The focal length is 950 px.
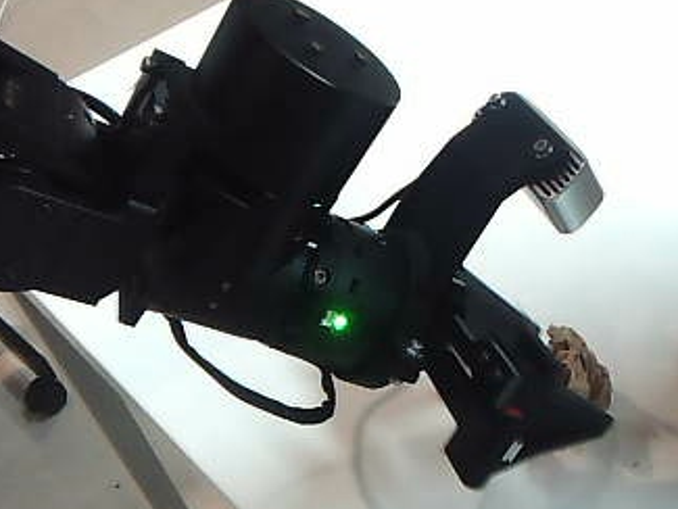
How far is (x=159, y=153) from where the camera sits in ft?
0.969

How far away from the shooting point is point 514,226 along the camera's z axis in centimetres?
55.4

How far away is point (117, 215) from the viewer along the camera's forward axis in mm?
298

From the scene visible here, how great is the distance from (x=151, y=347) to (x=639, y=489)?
277 mm

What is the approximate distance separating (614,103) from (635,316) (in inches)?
7.55

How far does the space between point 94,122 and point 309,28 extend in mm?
78

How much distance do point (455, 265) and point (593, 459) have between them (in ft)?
0.447

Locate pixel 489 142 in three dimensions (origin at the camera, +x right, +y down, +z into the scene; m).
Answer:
(0.056, -0.042, 0.355)

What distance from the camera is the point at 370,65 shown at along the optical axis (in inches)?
12.24

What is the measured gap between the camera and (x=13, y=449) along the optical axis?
151.2 centimetres

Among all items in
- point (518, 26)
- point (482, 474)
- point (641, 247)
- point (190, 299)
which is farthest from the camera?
point (518, 26)

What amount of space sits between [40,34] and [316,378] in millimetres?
2261

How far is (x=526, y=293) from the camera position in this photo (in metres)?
0.513

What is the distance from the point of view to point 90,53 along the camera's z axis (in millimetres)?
2429

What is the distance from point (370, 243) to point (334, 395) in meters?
0.130

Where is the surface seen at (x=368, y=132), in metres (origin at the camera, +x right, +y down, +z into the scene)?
(0.009, -0.038, 0.299)

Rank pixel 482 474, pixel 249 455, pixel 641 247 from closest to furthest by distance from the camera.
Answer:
1. pixel 482 474
2. pixel 249 455
3. pixel 641 247

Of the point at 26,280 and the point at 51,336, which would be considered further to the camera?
the point at 51,336

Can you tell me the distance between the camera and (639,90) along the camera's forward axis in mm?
626

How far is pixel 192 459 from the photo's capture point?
47.4 cm

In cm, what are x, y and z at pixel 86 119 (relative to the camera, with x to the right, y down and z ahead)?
(-8.0, -4.2, 31.9)

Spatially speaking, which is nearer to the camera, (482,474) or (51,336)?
(482,474)

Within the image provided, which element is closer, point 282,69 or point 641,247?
point 282,69
